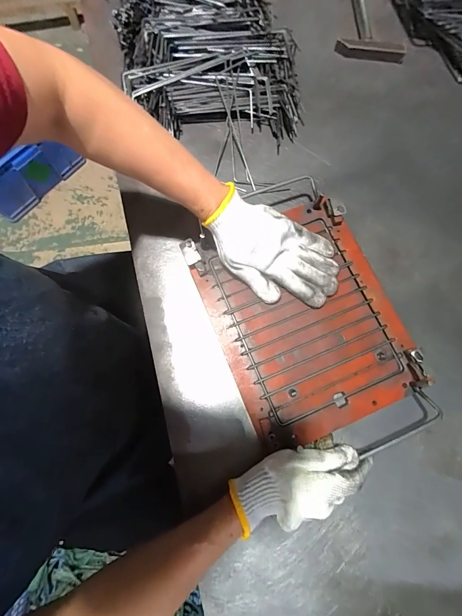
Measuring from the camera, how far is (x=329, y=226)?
0.45m

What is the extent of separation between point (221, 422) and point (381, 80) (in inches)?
24.85

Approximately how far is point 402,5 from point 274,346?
0.74m

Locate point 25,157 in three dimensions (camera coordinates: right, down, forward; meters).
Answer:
(-0.711, -0.519, 1.040)

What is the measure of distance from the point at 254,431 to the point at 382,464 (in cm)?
16.4

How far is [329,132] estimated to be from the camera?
51.4 centimetres

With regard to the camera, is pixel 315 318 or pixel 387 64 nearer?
pixel 315 318

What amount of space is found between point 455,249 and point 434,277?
0.07 metres

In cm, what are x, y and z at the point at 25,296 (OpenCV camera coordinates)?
(-15.0, -0.8, 21.9)

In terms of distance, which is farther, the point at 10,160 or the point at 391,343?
the point at 10,160

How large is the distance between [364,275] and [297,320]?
0.12m

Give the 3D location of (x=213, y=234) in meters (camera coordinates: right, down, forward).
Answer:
(-0.022, -0.094, 0.382)

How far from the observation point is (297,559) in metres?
0.35

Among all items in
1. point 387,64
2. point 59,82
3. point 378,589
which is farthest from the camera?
point 387,64

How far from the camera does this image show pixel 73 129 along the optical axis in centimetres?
27.8

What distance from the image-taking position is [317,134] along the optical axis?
513 millimetres

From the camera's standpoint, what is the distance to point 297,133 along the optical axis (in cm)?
50.4

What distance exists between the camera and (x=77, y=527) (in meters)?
0.40

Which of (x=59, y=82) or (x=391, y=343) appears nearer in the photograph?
(x=59, y=82)

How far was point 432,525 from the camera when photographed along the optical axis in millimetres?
362

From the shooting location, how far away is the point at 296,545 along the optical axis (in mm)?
353

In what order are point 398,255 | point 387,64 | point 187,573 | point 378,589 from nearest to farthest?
point 187,573, point 378,589, point 398,255, point 387,64

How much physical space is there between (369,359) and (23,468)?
1.247 feet
